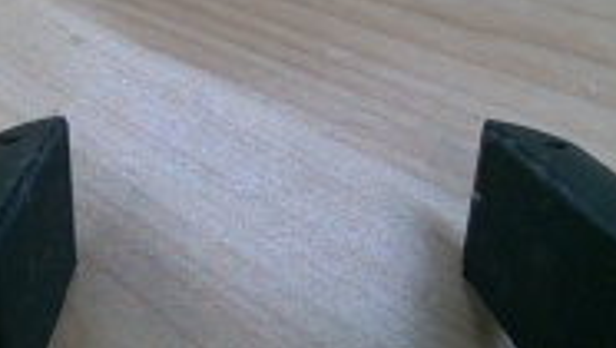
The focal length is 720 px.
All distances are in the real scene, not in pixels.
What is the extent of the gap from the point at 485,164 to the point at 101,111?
2.39 inches

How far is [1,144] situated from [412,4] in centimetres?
8.0

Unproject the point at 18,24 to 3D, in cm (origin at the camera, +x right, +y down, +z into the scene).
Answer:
(-5.1, -2.6, 12.1)

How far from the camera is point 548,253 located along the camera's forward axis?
0.266 ft

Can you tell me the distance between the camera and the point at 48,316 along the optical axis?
0.079 metres

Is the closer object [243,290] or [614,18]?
[243,290]

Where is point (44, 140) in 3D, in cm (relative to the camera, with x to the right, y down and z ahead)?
(-3.1, -0.4, 8.1)

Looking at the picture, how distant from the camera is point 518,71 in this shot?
12.9cm

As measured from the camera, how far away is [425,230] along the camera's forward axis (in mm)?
113

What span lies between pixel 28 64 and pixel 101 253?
3.7 cm

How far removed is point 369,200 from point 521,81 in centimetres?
3.6

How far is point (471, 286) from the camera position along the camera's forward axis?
0.359 ft

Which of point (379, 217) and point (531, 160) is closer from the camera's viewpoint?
point (531, 160)

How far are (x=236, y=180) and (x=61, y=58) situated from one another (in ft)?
0.125

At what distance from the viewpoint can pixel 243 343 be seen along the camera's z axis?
101 mm

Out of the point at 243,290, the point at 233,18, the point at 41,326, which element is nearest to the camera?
the point at 41,326

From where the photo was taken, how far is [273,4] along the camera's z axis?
129 mm

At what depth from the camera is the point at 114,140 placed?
11.3 centimetres

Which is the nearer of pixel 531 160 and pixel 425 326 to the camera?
pixel 531 160

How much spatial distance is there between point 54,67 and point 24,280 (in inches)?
2.27

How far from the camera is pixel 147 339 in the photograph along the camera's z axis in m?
0.100

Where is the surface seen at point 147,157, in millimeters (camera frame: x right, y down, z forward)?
(-26, -3, 113)

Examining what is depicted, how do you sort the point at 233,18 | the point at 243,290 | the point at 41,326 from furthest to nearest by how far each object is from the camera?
the point at 233,18, the point at 243,290, the point at 41,326
